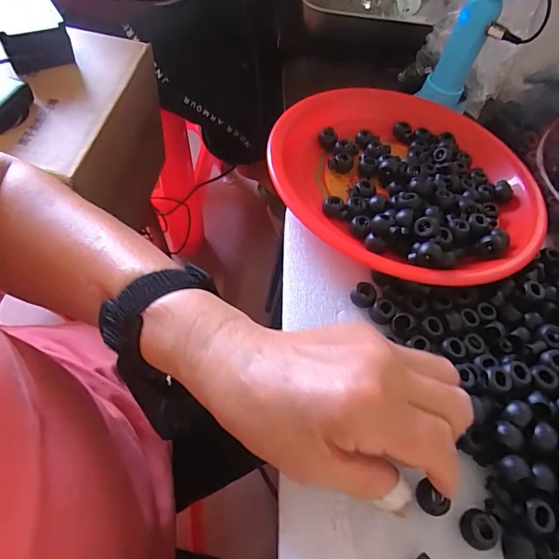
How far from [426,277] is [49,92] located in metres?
0.480

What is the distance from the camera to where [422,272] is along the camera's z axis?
0.277 metres

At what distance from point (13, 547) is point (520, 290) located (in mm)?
326

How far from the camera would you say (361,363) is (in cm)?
18.5

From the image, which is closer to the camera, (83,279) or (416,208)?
(83,279)

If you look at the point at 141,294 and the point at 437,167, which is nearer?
the point at 141,294

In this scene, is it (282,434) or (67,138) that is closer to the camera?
(282,434)

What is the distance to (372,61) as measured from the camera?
48.9 centimetres

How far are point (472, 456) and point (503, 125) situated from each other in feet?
1.154

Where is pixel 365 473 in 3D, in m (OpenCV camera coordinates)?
(0.040, 0.090, 0.197)

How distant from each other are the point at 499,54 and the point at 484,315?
0.867 ft

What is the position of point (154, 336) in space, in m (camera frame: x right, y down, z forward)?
(-0.066, 0.030, 0.221)

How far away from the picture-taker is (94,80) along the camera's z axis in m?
0.507

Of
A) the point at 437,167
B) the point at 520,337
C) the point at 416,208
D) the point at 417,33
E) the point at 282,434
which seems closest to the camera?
the point at 282,434

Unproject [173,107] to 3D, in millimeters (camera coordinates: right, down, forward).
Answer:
(-199, -325, 759)

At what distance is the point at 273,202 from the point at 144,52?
749 mm

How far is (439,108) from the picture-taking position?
39.9cm

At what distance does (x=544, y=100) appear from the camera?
44.0 centimetres

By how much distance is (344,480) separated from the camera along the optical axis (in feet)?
0.627

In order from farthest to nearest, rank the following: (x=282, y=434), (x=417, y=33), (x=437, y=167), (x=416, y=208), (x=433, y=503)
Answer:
(x=417, y=33)
(x=437, y=167)
(x=416, y=208)
(x=433, y=503)
(x=282, y=434)

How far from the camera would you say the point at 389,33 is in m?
0.453

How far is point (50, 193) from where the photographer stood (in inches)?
10.97

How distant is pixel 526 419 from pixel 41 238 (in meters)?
0.310
